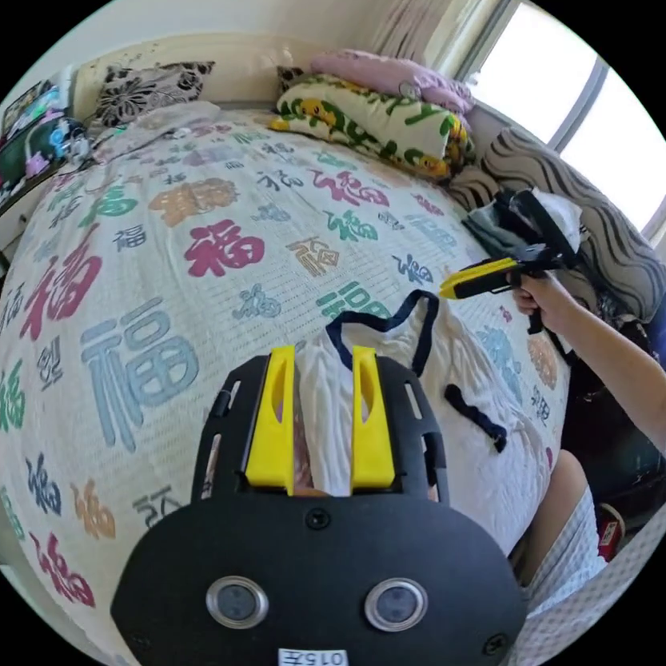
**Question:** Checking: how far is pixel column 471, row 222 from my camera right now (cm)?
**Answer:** The camera is 61.0 centimeters from pixel column 471, row 222.

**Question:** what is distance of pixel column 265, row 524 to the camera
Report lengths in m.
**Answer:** That's 0.041 meters.

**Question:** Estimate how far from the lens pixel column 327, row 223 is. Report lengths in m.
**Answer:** 0.363 meters, roughly.

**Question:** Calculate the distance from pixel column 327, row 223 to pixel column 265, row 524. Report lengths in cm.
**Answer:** Straight line: 39.9 centimeters.

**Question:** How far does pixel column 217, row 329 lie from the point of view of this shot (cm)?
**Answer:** It's roughly 22.1 centimeters from the lens.

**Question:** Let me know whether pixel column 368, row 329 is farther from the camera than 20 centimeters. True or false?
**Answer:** True

